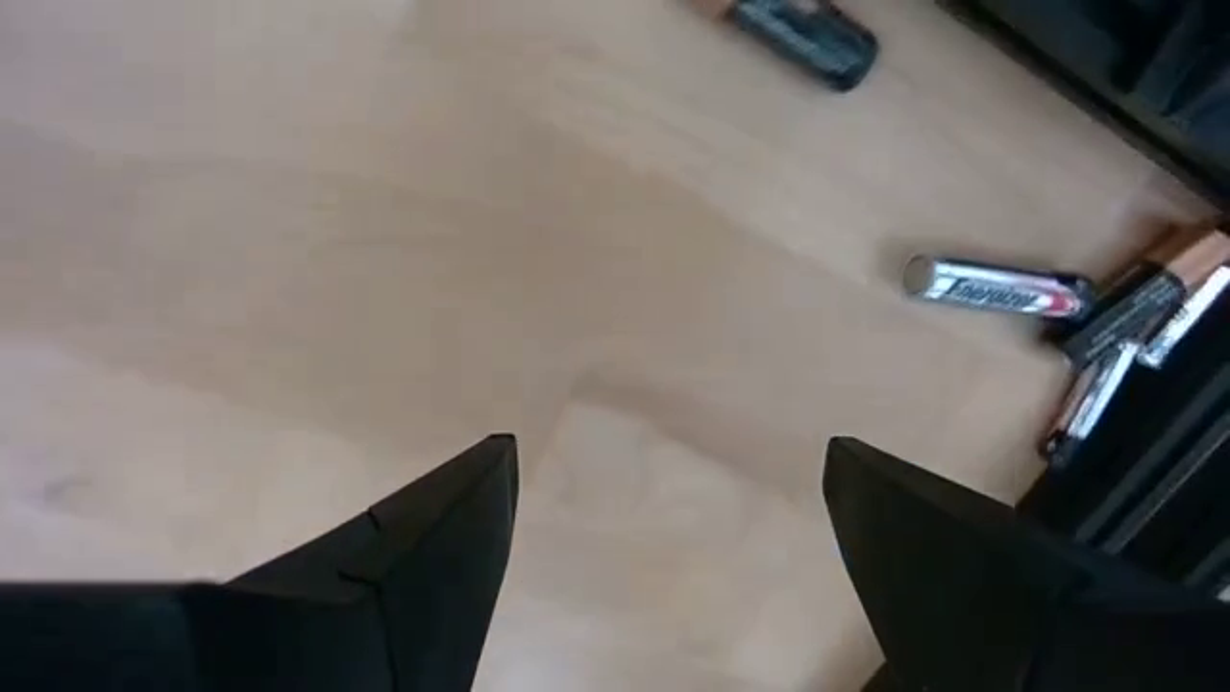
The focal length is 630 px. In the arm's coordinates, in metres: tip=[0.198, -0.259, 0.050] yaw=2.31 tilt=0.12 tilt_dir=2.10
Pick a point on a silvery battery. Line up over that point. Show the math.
Silvery battery: at (998, 291)
Where the gripper would land: (638, 342)
Error right in the picture ≈ 0.091 m
Error up in the picture ≈ 0.013 m
Picture right, in the arm's axes = (cos(yaw), sin(yaw)) = (cos(2.31), sin(2.31)) = (-0.674, 0.739)
Picture up, in the arm's axes = (-sin(yaw), cos(yaw)) = (-0.739, -0.674)
Move = error right × picture right + error up × picture up = 0.091 × (-0.674, 0.739) + 0.013 × (-0.739, -0.674) = (-0.071, 0.058) m
Goal = tip + move = (0.198, -0.259) + (-0.071, 0.058) = (0.127, -0.201) m
Length of the move = √((-0.071)² + 0.058²) = 0.092 m
Already lined up (within 0.02 m)? 0.092 ≥ 0.02, so no
